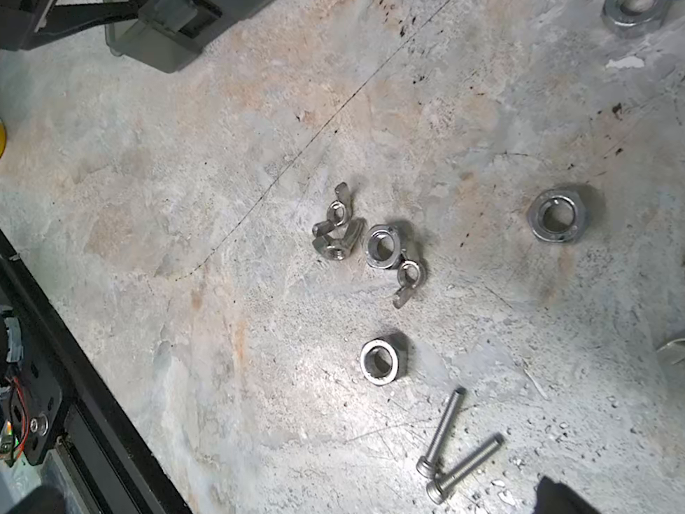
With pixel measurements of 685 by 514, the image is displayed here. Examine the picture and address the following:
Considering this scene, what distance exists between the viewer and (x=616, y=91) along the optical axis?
7.45 inches

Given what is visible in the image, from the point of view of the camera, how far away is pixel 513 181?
0.669 feet

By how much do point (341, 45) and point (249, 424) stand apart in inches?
7.80

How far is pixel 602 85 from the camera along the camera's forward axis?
192 mm

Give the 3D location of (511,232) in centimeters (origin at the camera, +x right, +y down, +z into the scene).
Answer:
(6.7, -0.9, 20.2)

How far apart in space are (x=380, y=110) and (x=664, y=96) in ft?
0.36

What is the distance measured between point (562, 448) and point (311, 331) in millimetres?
117

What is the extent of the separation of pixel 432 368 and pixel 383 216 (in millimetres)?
69

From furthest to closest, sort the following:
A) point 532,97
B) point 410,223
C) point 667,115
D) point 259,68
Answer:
point 259,68, point 410,223, point 532,97, point 667,115

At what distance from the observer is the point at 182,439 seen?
282 millimetres

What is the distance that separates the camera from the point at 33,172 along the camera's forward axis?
0.41m

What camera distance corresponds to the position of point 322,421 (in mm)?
236

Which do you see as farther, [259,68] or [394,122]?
[259,68]

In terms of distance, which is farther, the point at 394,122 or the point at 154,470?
the point at 154,470

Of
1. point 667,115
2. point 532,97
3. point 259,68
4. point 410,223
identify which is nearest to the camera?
point 667,115

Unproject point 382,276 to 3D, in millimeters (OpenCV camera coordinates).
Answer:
(18, 8, 229)

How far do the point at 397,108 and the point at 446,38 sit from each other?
0.116 feet

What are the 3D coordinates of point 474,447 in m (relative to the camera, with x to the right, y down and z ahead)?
(0.052, 0.072, 0.201)

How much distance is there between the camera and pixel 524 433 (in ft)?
0.63

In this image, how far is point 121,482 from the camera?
0.30m

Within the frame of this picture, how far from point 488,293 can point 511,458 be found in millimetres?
60

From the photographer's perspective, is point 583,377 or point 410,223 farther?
point 410,223

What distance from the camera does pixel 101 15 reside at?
0.813ft
